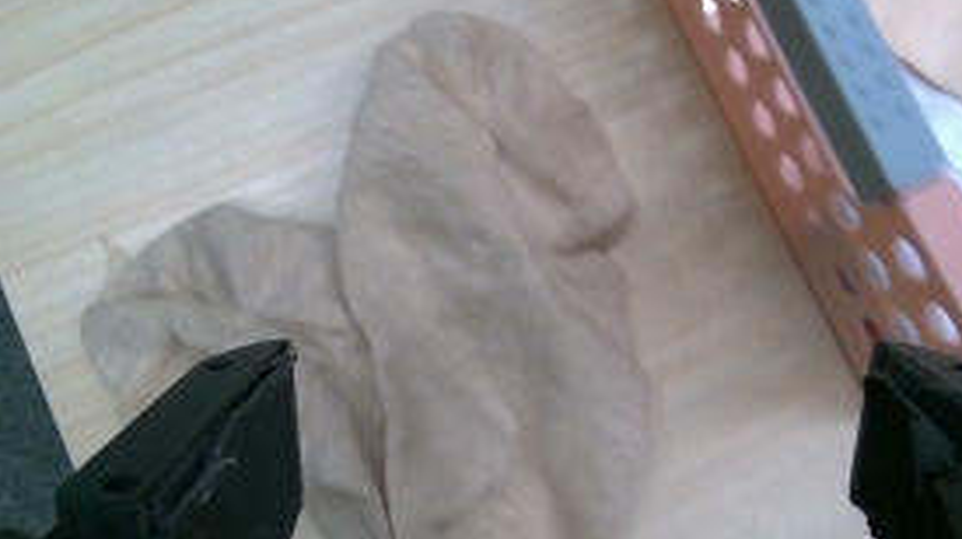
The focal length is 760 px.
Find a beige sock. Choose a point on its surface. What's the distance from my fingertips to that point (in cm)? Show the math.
Where the fingertips would meet: at (579, 397), depth ≈ 11.4 cm
Beige sock: at (484, 197), depth ≈ 21.3 cm
Forward = object depth - fingertip depth = 21.3 - 11.4 = 9.9 cm
Right of the fingertips ≈ -1.8 cm
Down from the fingertips ≈ -4.9 cm
Total distance = sqrt(forward^2 + right^2 + down^2) = sqrt(9.9^2 + (-1.8)^2 + (-4.9)^2) = 11.2 cm
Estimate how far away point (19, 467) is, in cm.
81.6
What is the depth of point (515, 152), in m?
0.215
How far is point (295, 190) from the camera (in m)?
0.212
